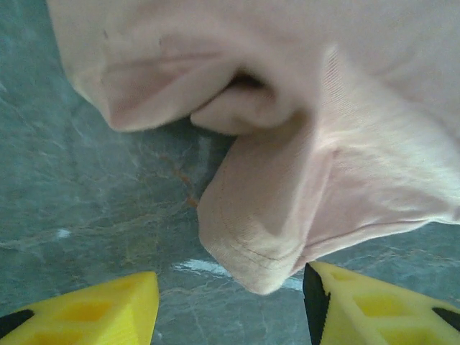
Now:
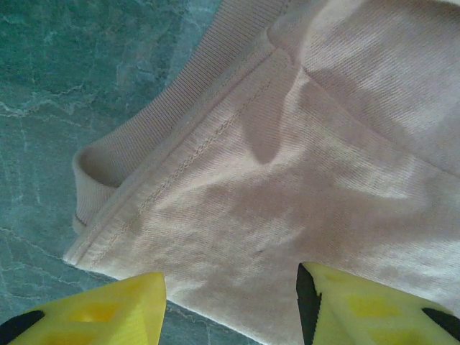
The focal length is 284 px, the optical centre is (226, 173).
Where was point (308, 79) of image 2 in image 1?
moved
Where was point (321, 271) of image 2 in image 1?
on the gripper
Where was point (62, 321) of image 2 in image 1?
on the gripper
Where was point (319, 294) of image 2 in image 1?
on the gripper
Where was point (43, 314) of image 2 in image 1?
on the gripper
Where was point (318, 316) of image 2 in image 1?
on the gripper
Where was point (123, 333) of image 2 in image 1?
on the gripper
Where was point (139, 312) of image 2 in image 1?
on the gripper
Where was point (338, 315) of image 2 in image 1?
on the gripper
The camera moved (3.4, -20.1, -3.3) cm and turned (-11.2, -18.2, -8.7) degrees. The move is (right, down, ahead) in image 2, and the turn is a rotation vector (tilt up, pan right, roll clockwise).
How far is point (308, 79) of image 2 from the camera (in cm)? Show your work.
Match in image 1: it moved, so can't triangulate
Depth ~ 9.0 cm
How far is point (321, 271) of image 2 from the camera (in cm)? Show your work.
Match in image 1: it moves with the camera, so can't triangulate
Depth ~ 8.1 cm
